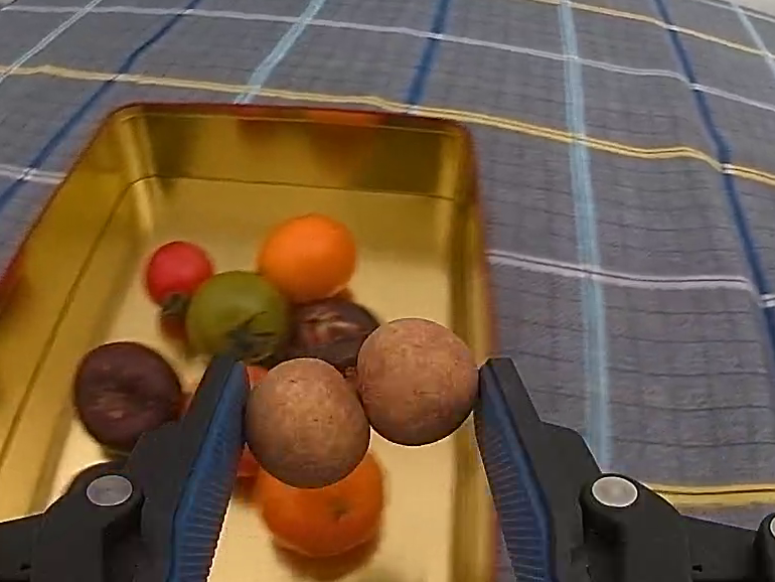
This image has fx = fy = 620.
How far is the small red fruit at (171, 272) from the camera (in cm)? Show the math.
Physical size ≈ 2.9 cm
Edges: (148, 294), (200, 247)
Size in the image = √((200 - 148)² + (294 - 247)²) = 70 px
Depth = focal length × physical size / size in the image = 620 × 2.9 / 70 = 25.7 cm
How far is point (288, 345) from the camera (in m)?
0.231
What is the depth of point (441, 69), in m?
0.417
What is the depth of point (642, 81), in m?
0.419
